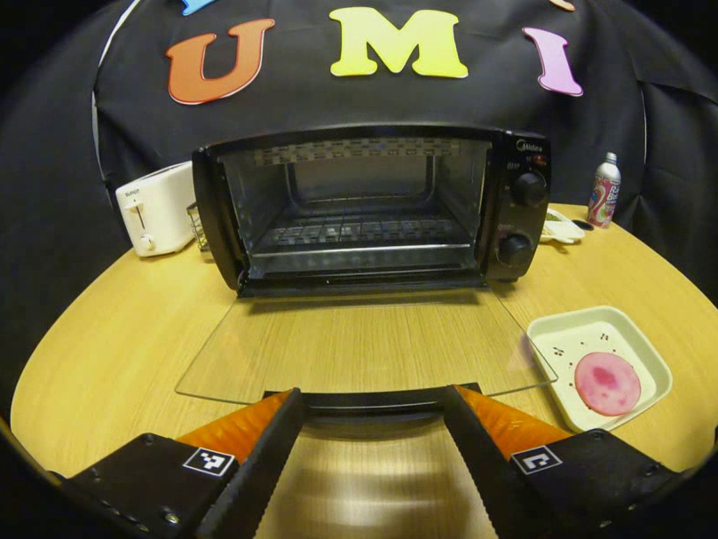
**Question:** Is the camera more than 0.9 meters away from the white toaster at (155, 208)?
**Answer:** no

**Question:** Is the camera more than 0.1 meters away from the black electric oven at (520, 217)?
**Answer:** yes

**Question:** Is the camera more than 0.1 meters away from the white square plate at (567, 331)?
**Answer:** yes

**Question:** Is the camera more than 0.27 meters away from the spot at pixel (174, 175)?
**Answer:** yes

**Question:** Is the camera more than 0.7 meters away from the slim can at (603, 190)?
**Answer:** no

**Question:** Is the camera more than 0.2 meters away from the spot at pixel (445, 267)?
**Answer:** yes

